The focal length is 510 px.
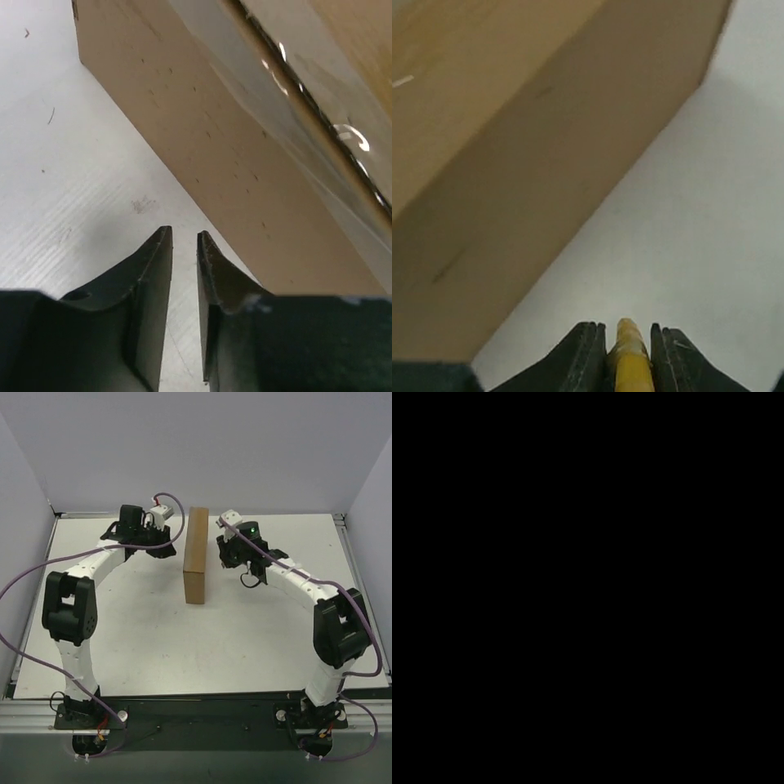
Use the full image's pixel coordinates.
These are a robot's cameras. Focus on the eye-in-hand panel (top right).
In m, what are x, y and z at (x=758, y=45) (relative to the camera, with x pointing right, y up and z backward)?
(0.111, 0.098, -0.320)

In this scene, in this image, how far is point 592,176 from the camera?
0.238m

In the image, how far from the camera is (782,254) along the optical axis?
283 millimetres

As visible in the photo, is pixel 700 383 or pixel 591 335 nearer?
pixel 700 383

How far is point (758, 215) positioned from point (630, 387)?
0.218 metres

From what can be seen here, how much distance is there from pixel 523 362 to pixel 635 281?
73 mm

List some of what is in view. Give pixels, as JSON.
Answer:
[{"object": "yellow utility knife", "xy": [629, 370]}]

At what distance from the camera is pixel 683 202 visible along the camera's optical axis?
0.293 m

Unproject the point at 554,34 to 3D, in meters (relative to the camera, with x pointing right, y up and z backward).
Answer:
(-0.008, 0.041, -0.130)

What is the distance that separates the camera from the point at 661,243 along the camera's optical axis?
287mm

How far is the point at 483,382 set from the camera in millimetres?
271

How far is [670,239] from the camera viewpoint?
0.288 metres

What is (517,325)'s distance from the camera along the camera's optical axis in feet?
0.910

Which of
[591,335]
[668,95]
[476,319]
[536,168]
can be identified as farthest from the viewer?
[668,95]

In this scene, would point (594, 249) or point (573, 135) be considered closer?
point (573, 135)

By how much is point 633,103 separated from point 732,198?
0.355ft

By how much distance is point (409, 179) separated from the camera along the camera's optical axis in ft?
0.389

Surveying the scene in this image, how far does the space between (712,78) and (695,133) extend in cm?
4.0
